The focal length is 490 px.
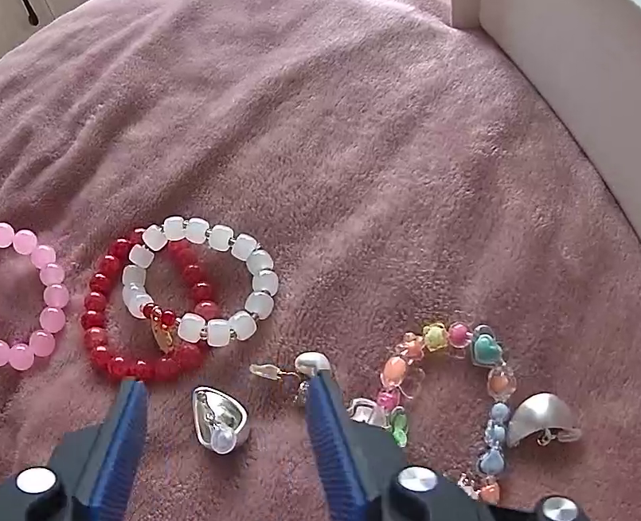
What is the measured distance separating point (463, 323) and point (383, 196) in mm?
65

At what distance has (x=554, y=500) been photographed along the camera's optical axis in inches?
2.97

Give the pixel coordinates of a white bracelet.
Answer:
(205, 281)

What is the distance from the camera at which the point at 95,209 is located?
0.717 feet

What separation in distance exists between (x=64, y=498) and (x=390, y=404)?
0.111 metres

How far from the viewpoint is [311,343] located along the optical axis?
177 millimetres

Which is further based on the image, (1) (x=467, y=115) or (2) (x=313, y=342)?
(1) (x=467, y=115)

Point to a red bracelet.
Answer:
(142,321)

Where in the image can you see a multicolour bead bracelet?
[452,393]

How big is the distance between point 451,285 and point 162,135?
0.160m

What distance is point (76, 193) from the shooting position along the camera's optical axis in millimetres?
225

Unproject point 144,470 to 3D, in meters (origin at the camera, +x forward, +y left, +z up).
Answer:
(0.153, 0.059, -0.075)

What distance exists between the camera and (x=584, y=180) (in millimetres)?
206

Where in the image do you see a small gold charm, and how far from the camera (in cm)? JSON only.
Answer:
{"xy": [293, 369], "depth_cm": 17.2}

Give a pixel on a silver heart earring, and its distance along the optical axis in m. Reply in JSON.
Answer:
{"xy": [219, 421], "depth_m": 0.158}

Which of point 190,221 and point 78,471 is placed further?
point 190,221

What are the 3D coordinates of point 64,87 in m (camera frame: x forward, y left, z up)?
(0.265, 0.158, 0.112)

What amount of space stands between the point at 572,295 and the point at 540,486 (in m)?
0.075

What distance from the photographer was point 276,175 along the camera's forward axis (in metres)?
0.218

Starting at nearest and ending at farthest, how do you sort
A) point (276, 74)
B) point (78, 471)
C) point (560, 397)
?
1. point (78, 471)
2. point (560, 397)
3. point (276, 74)

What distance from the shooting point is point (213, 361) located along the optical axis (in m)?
0.177

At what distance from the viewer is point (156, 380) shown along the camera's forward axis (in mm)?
174
